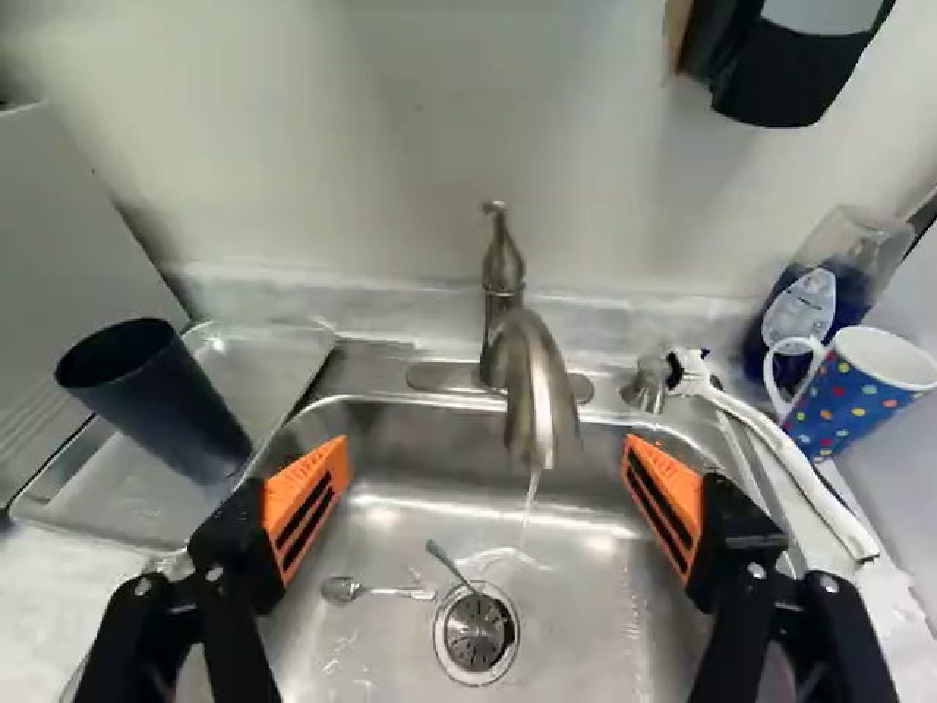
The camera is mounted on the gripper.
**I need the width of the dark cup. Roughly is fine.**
approx. 9 centimeters

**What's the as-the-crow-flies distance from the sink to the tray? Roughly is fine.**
approx. 56 centimeters

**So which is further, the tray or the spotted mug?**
the tray

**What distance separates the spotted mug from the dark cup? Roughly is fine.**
approx. 64 centimeters

